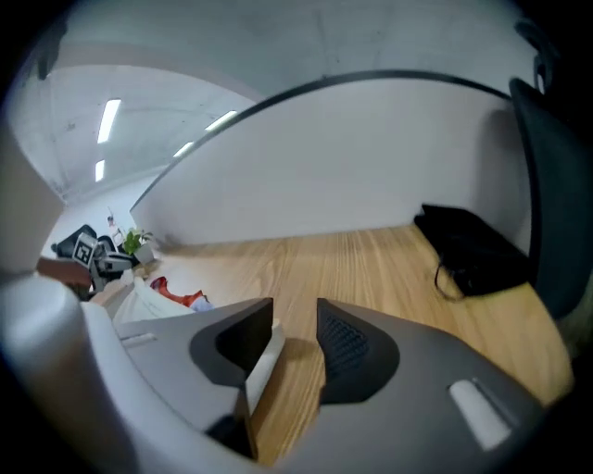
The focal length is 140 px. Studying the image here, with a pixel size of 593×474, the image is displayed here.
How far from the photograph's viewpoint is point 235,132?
20.8 centimetres

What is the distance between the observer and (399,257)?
6.16 inches

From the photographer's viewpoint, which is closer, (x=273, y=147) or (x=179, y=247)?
(x=273, y=147)

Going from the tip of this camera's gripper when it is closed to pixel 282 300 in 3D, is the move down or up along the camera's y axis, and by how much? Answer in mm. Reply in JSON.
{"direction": "down", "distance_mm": 28}

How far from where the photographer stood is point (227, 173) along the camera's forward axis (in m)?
0.25

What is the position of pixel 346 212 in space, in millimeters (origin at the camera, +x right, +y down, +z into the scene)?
(88, -34, 236)

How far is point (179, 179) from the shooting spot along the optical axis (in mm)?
288

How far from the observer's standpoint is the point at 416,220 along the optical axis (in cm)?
19.9

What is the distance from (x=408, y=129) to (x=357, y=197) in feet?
0.45

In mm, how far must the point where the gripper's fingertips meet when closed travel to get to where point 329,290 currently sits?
64

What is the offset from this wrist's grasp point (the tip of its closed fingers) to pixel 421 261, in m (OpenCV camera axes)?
(0.163, -0.016, 0.032)

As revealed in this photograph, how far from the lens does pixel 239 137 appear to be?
8.31 inches

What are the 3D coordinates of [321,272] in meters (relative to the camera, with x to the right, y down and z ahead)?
(0.034, 0.054, 0.177)

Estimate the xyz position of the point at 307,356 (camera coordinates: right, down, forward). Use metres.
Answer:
(0.009, 0.104, 0.093)

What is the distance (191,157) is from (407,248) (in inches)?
17.50

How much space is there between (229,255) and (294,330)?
220 mm

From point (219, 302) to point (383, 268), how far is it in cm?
22.1

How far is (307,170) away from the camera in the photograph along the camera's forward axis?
0.22m

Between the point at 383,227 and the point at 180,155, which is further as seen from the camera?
the point at 180,155

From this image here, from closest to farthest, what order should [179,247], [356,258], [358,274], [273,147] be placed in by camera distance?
1. [358,274]
2. [356,258]
3. [273,147]
4. [179,247]

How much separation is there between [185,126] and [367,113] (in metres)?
6.24

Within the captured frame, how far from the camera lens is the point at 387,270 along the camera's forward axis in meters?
0.15

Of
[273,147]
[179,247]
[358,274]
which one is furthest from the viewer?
[179,247]

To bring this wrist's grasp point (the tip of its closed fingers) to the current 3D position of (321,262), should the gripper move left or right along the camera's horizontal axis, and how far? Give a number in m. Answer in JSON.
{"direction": "right", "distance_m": 0.044}

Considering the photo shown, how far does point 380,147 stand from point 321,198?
0.12m

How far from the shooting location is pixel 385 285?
5.16 inches

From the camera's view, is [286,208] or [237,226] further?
[237,226]
